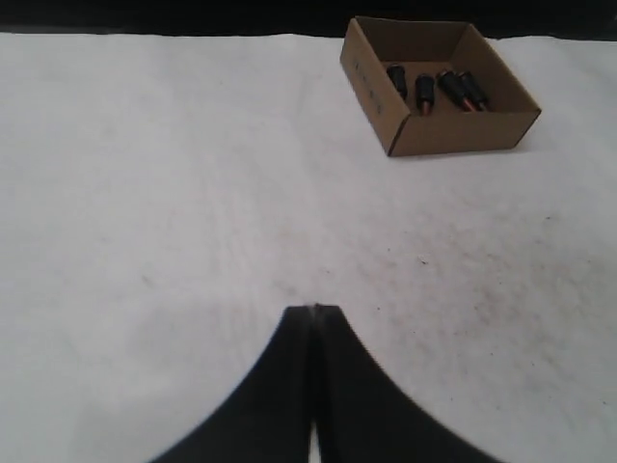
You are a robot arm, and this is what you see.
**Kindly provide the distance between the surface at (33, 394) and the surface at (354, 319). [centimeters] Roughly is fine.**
20

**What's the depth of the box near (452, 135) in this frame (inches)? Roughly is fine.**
18

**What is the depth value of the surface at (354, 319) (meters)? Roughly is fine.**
0.34

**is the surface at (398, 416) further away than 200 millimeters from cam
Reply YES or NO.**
NO

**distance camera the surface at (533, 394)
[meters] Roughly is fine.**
0.33

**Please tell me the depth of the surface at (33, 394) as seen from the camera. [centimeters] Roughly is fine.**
27

